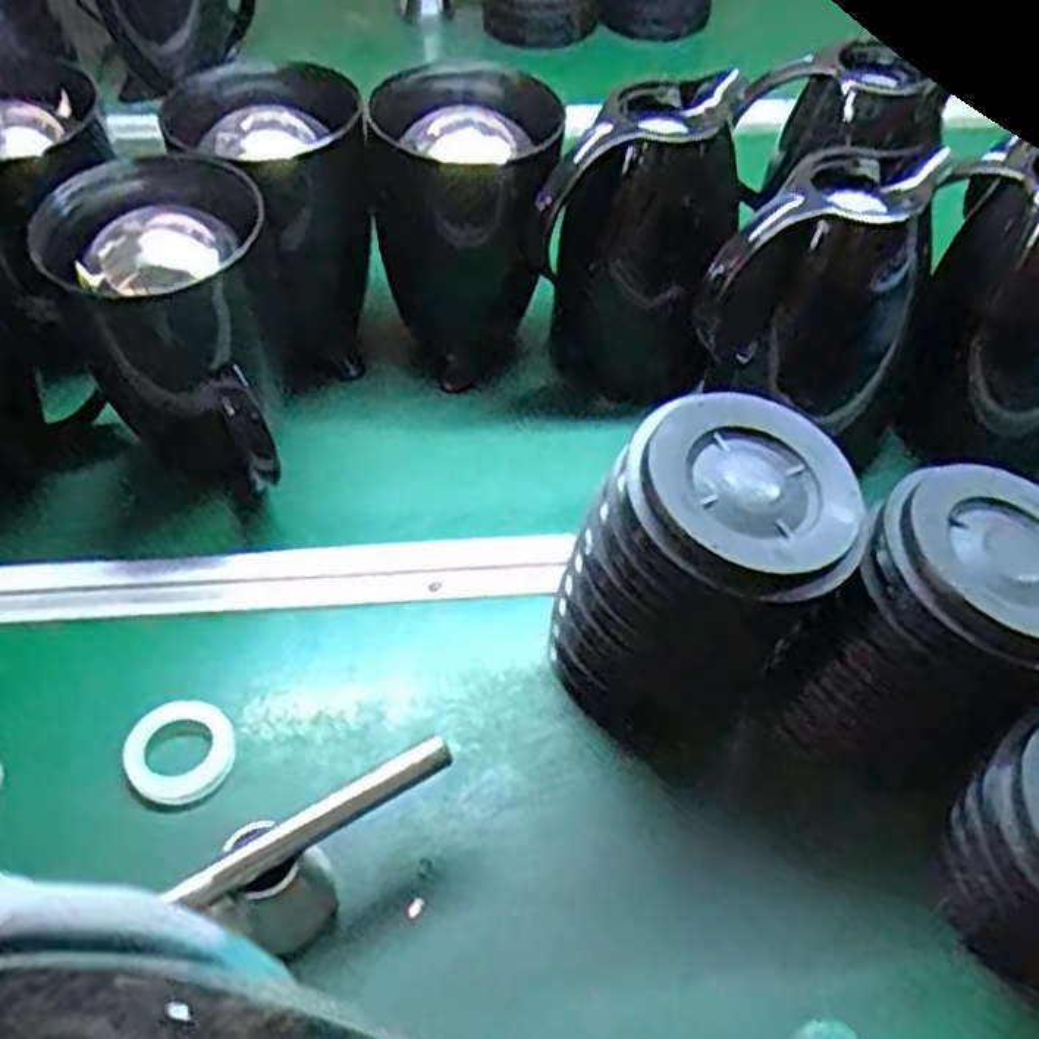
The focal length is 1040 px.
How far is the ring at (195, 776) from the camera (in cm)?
57.8
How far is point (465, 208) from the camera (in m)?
0.69
